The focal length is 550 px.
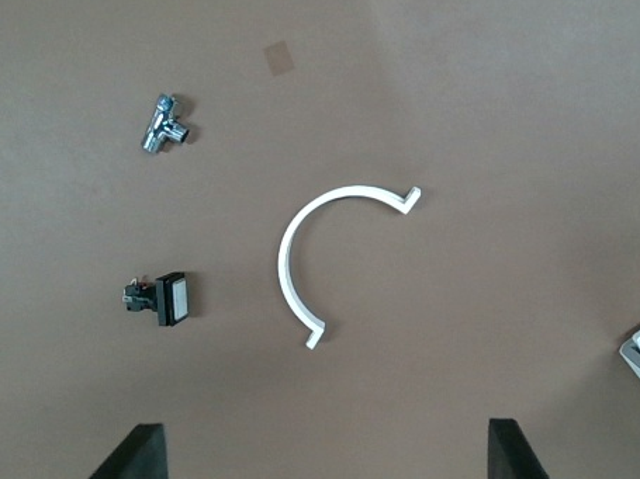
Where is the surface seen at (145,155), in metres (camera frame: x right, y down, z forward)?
(-0.178, -0.087, 0.573)

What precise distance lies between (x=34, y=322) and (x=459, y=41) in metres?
0.537

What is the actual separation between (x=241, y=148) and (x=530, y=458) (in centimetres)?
47.8

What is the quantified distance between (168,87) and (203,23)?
7.3cm

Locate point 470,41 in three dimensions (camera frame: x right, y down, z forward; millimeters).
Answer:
(149, -196, 523)

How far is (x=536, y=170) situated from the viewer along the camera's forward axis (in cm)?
53.8

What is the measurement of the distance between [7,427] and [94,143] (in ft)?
1.102

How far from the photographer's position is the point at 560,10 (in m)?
0.510

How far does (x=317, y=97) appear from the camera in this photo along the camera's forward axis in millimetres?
546

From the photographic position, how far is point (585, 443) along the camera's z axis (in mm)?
581

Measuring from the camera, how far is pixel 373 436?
23.73 inches

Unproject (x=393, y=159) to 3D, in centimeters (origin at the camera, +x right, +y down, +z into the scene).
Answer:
(7.5, -8.2, 55.0)

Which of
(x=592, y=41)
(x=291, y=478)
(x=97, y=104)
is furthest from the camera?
(x=291, y=478)

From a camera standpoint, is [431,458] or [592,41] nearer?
[592,41]

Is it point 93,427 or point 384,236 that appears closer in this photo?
point 384,236

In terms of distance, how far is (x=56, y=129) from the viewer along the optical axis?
57.7 centimetres

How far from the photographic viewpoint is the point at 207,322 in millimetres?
598

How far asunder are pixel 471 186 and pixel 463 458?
30.2cm

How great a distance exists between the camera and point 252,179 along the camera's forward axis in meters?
0.567

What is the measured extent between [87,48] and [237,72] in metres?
0.152

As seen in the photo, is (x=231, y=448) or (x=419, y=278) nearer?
(x=419, y=278)

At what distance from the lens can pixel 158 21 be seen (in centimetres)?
54.8

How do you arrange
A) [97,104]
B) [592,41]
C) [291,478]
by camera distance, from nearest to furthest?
[592,41], [97,104], [291,478]
